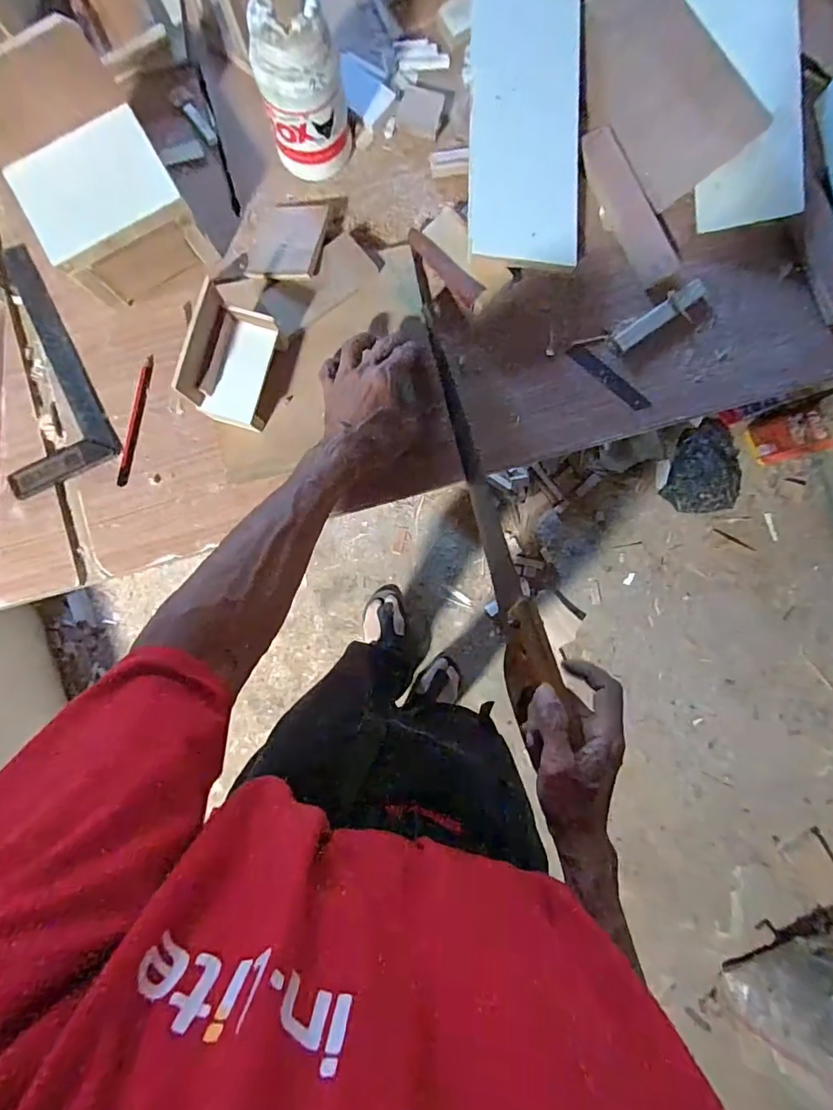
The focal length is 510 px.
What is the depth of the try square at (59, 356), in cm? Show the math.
Edges: (5, 250), (105, 462)
Physical span parallel to the image plane ~ 24.7 cm
Span in the image = sqrt((105 - 5)**2 + (462 - 250)**2) = 234 px
Distance from the camera = focal length * physical span / span in the image = 510 * 24.7 / 234 = 53.8 cm
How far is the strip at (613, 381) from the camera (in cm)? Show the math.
Edges: (573, 346), (642, 410)
Physical span parallel to the image plane ~ 10.1 cm
Span in the image = sqrt((642 - 573)**2 + (410 - 346)**2) = 94 px
Distance from the camera = focal length * physical span / span in the image = 510 * 10.1 / 94 = 54.8 cm
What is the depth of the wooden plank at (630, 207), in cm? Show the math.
Edges: (585, 134), (665, 282)
Physical span parallel to the image plane ~ 17.8 cm
Span in the image = sqrt((665 - 585)**2 + (282 - 134)**2) = 168 px
Distance from the camera = focal length * physical span / span in the image = 510 * 17.8 / 168 = 54.0 cm
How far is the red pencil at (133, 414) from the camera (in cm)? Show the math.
Edges: (149, 356), (120, 487)
Physical span parallel to the image plane ~ 14.1 cm
Span in the image = sqrt((149 - 120)**2 + (487 - 356)**2) = 134 px
Distance from the camera = focal length * physical span / span in the image = 510 * 14.1 / 134 = 53.7 cm
